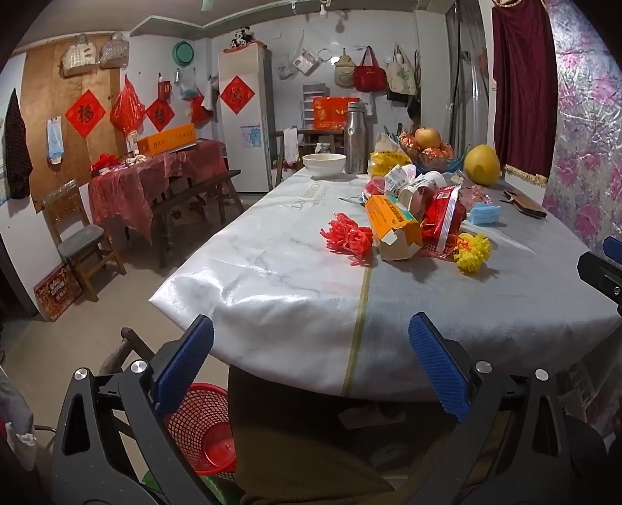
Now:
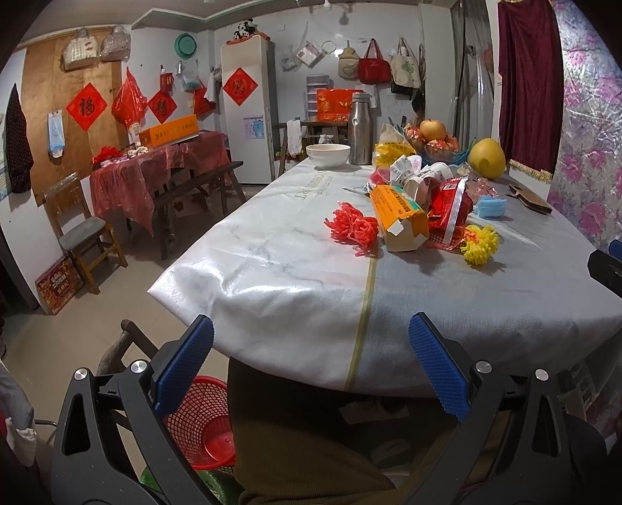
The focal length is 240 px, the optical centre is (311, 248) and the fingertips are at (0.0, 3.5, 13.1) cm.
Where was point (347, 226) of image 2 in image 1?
[342, 236]
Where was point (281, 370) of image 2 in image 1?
[280, 377]
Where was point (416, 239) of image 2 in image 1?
[410, 249]
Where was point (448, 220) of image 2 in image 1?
[441, 228]
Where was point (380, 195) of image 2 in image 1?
[374, 205]
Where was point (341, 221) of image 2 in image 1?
[336, 232]
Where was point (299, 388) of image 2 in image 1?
[298, 394]
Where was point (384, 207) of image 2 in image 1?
[378, 217]
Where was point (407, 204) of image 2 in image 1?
[401, 214]
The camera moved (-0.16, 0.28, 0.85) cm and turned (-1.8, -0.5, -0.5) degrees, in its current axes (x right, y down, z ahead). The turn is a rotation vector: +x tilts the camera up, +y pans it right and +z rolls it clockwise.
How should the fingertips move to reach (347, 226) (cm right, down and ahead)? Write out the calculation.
In image 1: (342, 236)
Lens distortion: small
Without the rotation = (342, 236) rotated by (1.8, 0.5, 0.5) degrees = (344, 229)
Disparity in x = 344 - 347 = -3 px, too small to triangulate
Depth ≈ 29.0 cm
Right of the camera ≈ 4.4 cm
Down from the camera ≈ -2.8 cm
From the fingertips = (right, down, depth) - fingertips = (4.4, -2.8, 29.0) - (0.0, 3.5, 13.1) = (4.4, -6.3, 15.9) cm
Between the fingers? no
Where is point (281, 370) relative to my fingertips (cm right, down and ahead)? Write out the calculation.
In image 1: (280, 377)
Lens distortion: too large to triangulate
Depth ≈ 20.4 cm
Right of the camera ≈ -2.8 cm
Down from the camera ≈ 11.5 cm
From the fingertips = (right, down, depth) - fingertips = (-2.8, 11.5, 20.4) - (0.0, 3.5, 13.1) = (-2.8, 8.0, 7.3) cm
Between the fingers? no
